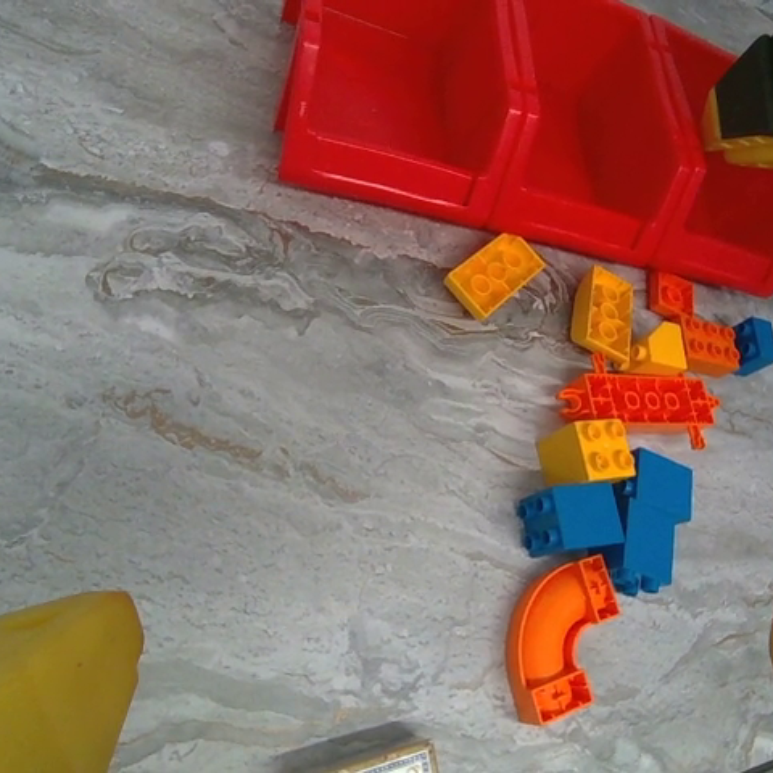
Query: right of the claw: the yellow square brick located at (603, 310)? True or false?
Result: true
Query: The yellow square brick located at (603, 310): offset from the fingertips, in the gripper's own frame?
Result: Go 9.5 cm right, 5.6 cm down and 31.4 cm forward.
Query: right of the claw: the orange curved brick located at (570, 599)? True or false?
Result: true
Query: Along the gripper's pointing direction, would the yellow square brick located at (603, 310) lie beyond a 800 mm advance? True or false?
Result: false
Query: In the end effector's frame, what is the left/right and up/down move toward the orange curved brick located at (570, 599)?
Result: To center the orange curved brick located at (570, 599) on the tool axis, the gripper moves 6.1 cm right and 16.3 cm down.
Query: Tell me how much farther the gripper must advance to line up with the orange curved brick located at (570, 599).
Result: That'd be 17.4 cm.
